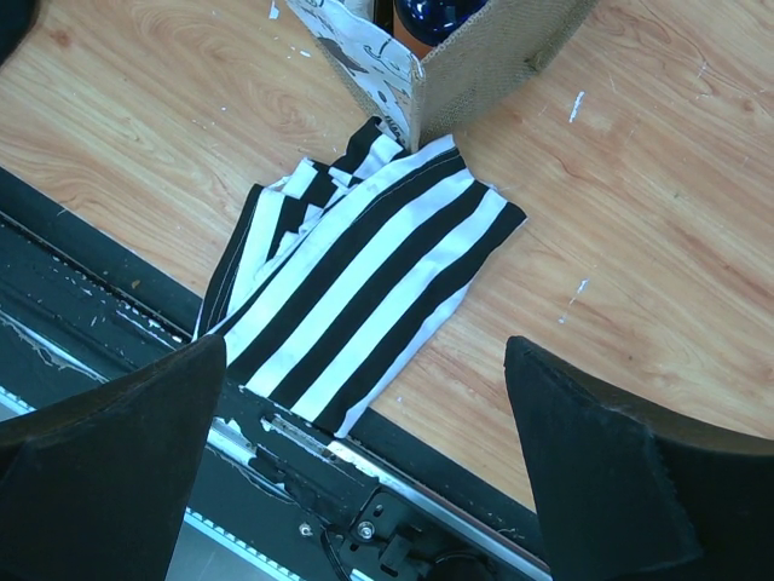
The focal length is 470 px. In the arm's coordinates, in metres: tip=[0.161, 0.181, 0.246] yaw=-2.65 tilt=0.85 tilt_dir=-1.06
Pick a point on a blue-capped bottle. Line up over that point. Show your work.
Blue-capped bottle: pixel (426, 23)
Spot straight below the gripper: (377, 307)
Gap right in the image ≈ 0.027 m
Gap up in the image ≈ 0.156 m
Image right, in the arm's axes = (cos(yaw), sin(yaw)) = (cos(-2.65), sin(-2.65)) = (-0.882, -0.472)
Image up, in the arm's axes = (-sin(yaw), cos(yaw)) = (0.472, -0.882)
Move = gap right * image right + gap up * image up = 0.027 * (-0.882, -0.472) + 0.156 * (0.472, -0.882) = (0.050, -0.150) m
New position = tip + move = (0.161, 0.181) + (0.050, -0.150) = (0.211, 0.031) m
Length of the move = sqrt(0.050^2 + (-0.150)^2) = 0.158 m
Lined up before the move (within 0.02 m)? 0.158 >= 0.02, so no
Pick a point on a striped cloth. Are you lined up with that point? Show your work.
Striped cloth: pixel (351, 259)
Spot straight below the gripper: (377, 307)
Gap right in the image ≈ -0.021 m
Gap up in the image ≈ 0.037 m
Image right, in the arm's axes = (cos(yaw), sin(yaw)) = (cos(-2.65), sin(-2.65)) = (-0.882, -0.472)
Image up, in the arm's axes = (-sin(yaw), cos(yaw)) = (0.472, -0.882)
Move = gap right * image right + gap up * image up = -0.021 * (-0.882, -0.472) + 0.037 * (0.472, -0.882) = (0.036, -0.023) m
New position = tip + move = (0.161, 0.181) + (0.036, -0.023) = (0.197, 0.158) m
Length of the move = sqrt(0.036^2 + (-0.023)^2) = 0.043 m
Lined up (within 0.02 m)? 0.043 >= 0.02, so no
